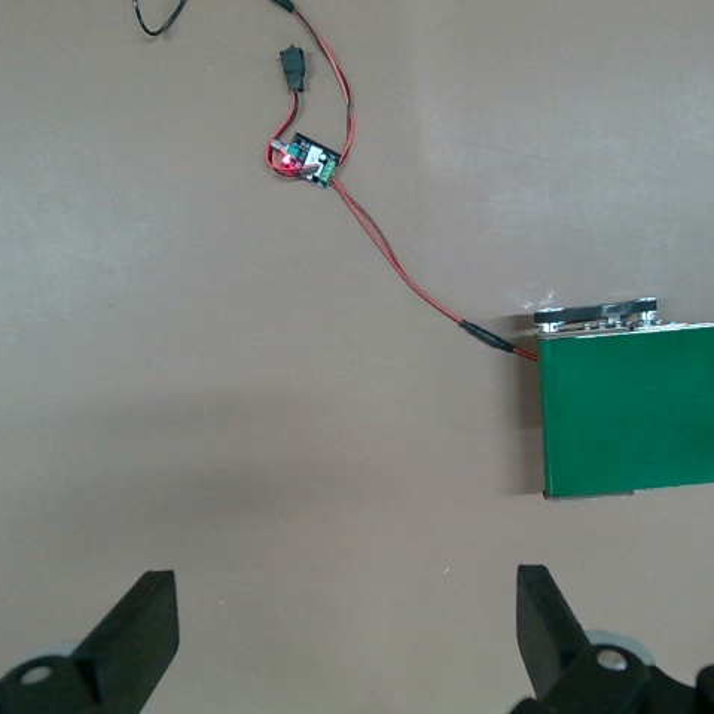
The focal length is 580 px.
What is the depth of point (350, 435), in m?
0.601
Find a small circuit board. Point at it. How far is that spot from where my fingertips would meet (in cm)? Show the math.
Where the fingertips would meet: pixel (350, 581), depth ~ 16.4 cm
Small circuit board: pixel (311, 155), depth ~ 55.0 cm
Ahead = object depth - fingertip depth = 55.0 - 16.4 = 38.6 cm
Right of the fingertips ~ -6.2 cm
Down from the fingertips ~ -26.1 cm
Total distance = sqrt(ahead**2 + right**2 + down**2) = sqrt(38.6**2 + (-6.2)**2 + (-26.1)**2) = 47.0 cm
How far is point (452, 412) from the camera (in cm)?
59.7
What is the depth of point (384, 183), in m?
0.562
